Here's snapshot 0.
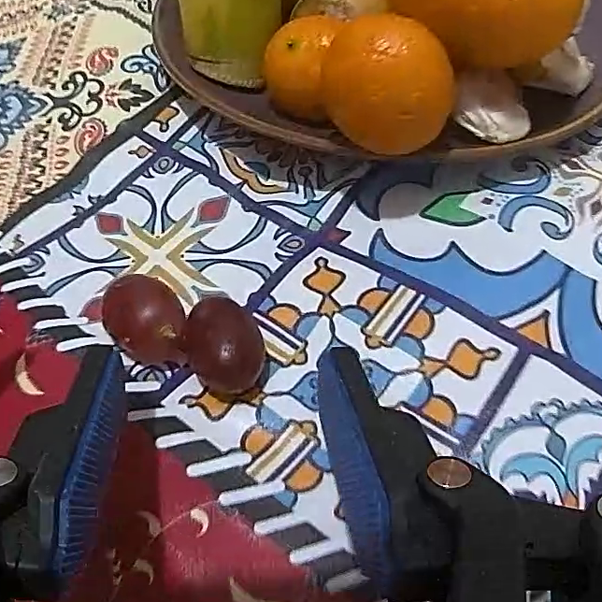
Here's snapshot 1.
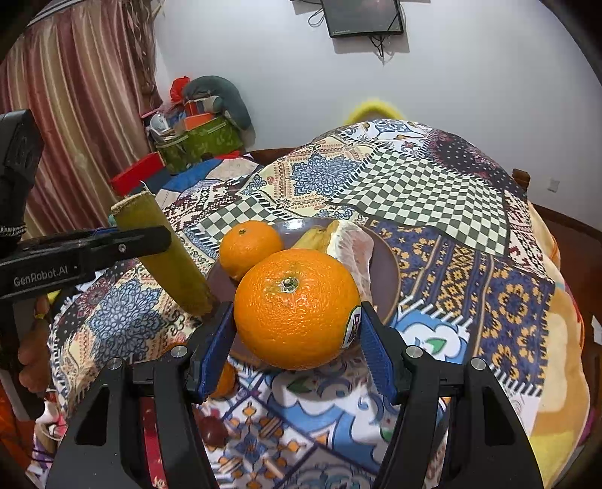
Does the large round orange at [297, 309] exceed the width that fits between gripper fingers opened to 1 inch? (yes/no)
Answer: Yes.
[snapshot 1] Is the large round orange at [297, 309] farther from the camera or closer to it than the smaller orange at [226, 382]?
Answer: closer
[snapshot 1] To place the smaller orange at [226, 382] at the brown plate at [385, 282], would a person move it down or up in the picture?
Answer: up
